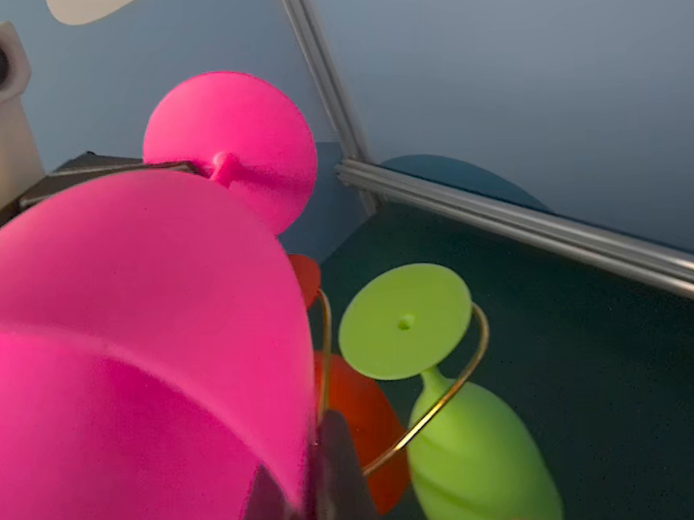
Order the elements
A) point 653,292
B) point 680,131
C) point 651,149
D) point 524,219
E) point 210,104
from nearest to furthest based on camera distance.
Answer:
point 210,104 < point 680,131 < point 651,149 < point 653,292 < point 524,219

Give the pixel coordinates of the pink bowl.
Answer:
(62, 402)

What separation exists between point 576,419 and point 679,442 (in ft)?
0.28

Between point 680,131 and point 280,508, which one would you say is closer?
point 280,508

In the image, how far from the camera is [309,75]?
90.6 centimetres

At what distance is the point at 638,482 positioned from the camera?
57.0cm

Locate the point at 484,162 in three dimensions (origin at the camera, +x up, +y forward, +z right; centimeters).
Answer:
(13.6, 78.5, 19.3)

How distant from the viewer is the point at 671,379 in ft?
2.03

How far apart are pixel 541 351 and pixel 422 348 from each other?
1.436 feet

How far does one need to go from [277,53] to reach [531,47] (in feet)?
1.39

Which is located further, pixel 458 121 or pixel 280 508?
pixel 458 121

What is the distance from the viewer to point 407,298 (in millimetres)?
327

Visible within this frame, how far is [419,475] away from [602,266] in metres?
0.42

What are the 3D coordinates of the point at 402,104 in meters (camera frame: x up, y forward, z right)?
(0.231, 0.830, 0.085)

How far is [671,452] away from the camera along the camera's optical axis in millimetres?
576

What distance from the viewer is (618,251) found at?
2.166ft

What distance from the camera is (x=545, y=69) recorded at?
0.61m

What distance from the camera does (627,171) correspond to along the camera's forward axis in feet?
2.06
